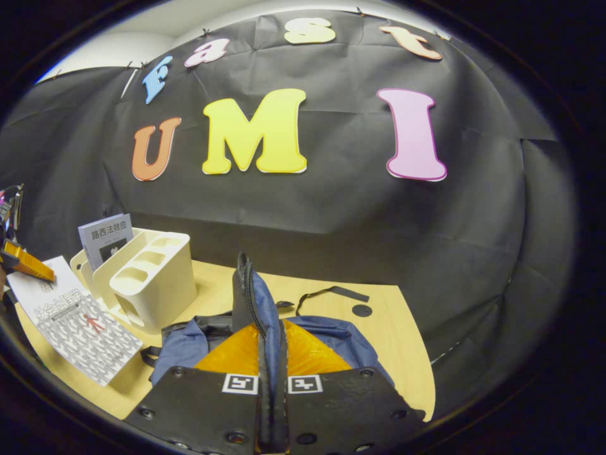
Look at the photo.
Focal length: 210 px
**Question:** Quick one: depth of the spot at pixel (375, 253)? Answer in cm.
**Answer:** Maybe 56.2 cm.

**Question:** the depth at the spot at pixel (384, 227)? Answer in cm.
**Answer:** Approximately 52.7 cm.

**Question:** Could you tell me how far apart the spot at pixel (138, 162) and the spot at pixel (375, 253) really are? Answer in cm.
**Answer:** Estimated: 106.2 cm.

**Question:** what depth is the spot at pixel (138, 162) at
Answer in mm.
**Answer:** Somewhere near 699 mm.

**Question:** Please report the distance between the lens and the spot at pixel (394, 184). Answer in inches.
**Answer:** Around 19.0 in.

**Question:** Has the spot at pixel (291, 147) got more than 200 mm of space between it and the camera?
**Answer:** Yep.

